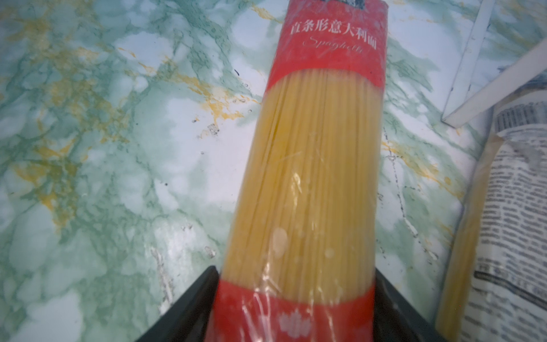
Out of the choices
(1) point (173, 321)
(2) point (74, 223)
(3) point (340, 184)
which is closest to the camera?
(1) point (173, 321)

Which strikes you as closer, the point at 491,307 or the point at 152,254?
the point at 491,307

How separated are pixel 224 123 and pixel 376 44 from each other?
0.377 feet

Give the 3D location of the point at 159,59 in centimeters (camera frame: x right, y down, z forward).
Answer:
(-10.6, -8.2, 15.6)

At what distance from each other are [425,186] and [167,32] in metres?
0.235

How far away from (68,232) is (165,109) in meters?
0.087

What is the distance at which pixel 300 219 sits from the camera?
0.077 meters

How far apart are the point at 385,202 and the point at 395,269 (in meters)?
0.035

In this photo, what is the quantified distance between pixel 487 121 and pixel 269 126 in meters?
0.171

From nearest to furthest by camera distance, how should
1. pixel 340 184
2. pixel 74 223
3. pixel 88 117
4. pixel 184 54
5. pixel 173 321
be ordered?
1. pixel 173 321
2. pixel 340 184
3. pixel 74 223
4. pixel 88 117
5. pixel 184 54

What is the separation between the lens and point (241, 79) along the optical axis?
15.3cm

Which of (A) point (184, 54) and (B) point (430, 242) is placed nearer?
(B) point (430, 242)

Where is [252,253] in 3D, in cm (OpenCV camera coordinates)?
(-1.4, 3.3, 7.6)

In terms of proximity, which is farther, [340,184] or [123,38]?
[123,38]

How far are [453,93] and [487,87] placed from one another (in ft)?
0.157

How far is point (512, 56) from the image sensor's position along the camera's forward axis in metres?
0.177

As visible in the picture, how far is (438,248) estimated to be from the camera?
11.2 centimetres

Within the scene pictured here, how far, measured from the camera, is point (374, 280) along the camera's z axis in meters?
0.080

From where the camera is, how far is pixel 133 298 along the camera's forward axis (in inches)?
3.78

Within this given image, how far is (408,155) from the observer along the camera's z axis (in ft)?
0.439

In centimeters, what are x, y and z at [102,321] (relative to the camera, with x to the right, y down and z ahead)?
(-9.0, 7.0, 9.2)

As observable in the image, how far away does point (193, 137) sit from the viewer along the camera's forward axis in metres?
0.131

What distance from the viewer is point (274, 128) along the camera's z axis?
0.098 m
